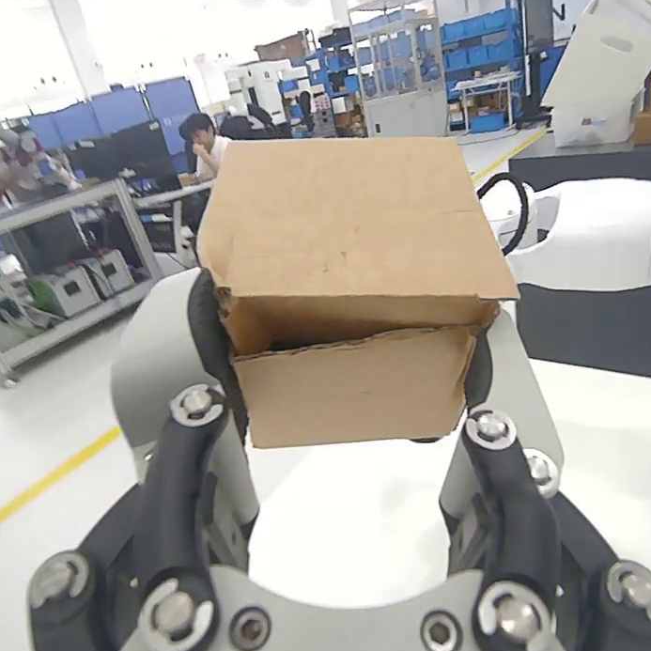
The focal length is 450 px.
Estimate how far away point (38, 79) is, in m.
6.178
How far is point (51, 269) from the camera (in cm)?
310.8
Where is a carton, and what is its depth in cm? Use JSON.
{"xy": [357, 265], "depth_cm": 11.3}
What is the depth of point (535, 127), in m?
6.542
